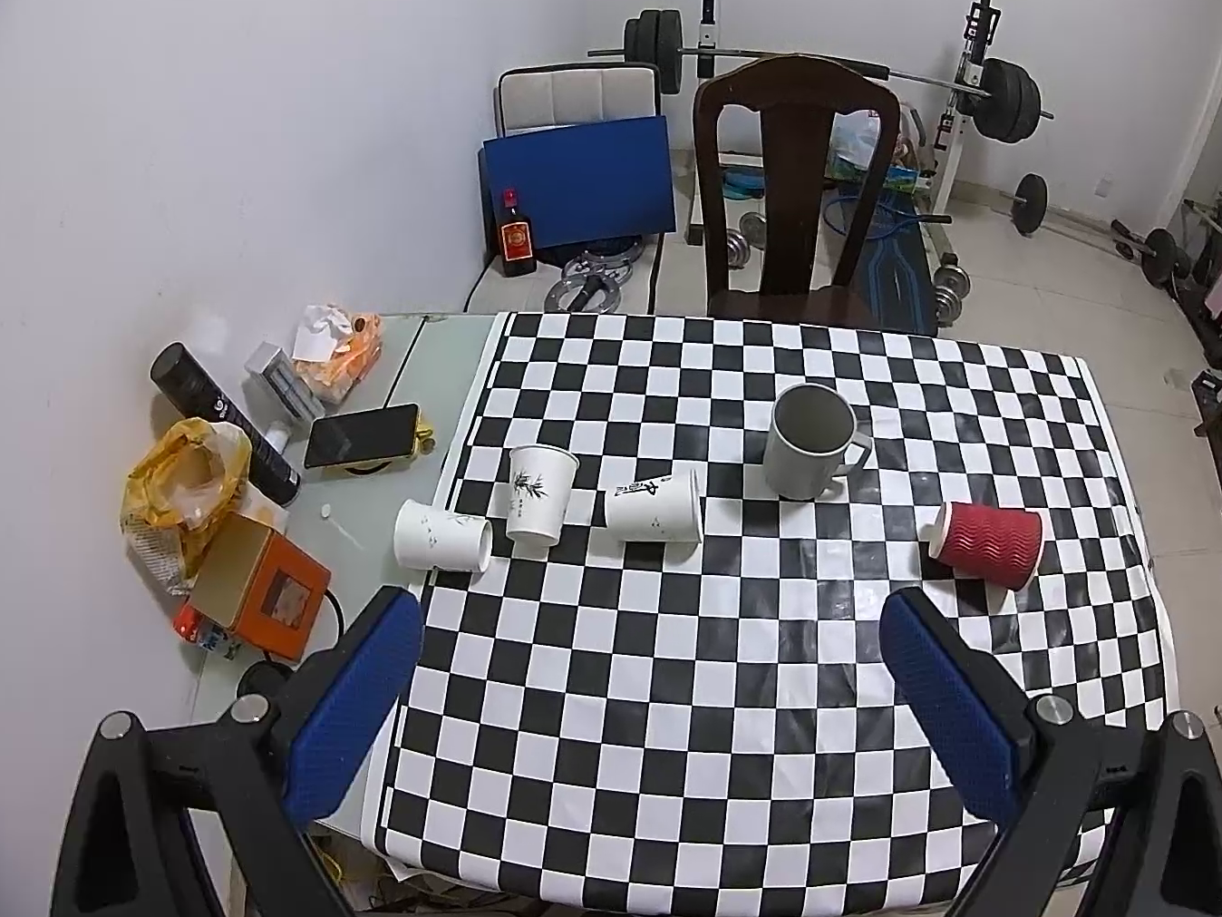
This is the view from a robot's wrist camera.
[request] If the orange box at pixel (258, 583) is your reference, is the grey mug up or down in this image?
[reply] up
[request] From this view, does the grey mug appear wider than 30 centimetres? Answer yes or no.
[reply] No.
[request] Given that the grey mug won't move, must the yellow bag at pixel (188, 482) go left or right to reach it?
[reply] right
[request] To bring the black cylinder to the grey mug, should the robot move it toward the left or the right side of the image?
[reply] right
